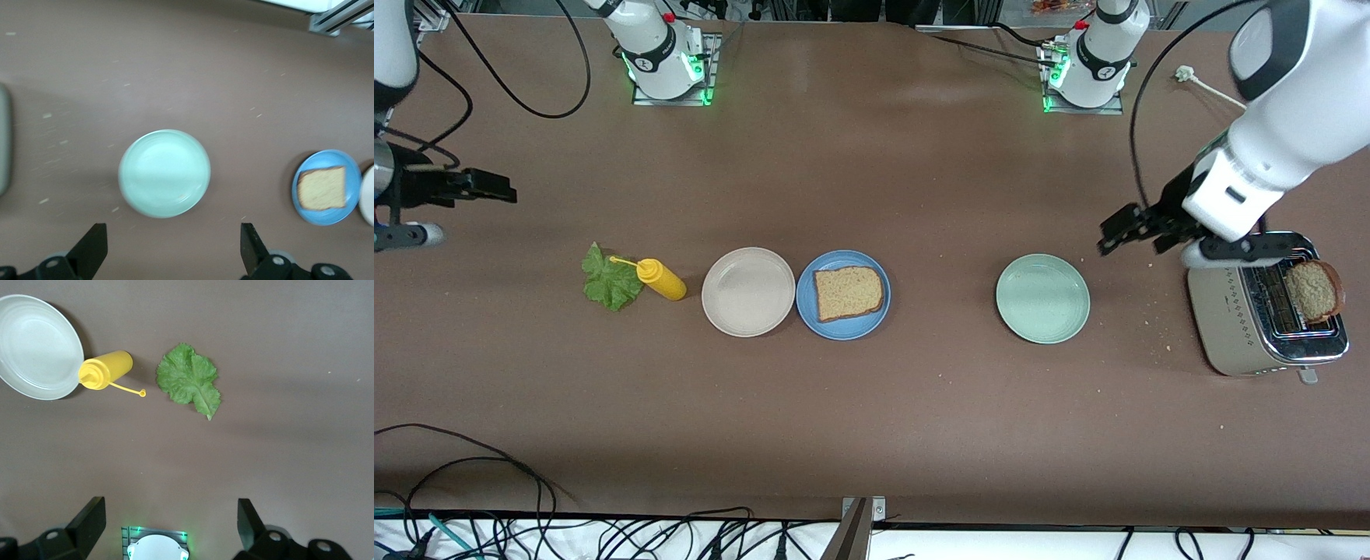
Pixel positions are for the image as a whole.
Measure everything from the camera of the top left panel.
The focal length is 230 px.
From the viewpoint of this photo, the pale mint-green plate located at (164, 173) is 53 centimetres away.
From where the picture was taken, the point at (313, 212) is about 59 centimetres away.
Taking depth into account, the point at (112, 112) and the pale mint-green plate located at (164, 173) are 18 centimetres apart.
The segment joining the point at (15, 109) and the point at (120, 73) has a length of 23 centimetres.
From the viewpoint of this photo, the point at (15, 109) is 47 centimetres away.
Measured from the camera, the point at (120, 73) is 50 centimetres away.
As the crow flies, the point at (207, 190) to the point at (313, 212) is 29 centimetres.
Relative to the camera, the point at (62, 105) sits at a depth of 49 centimetres.
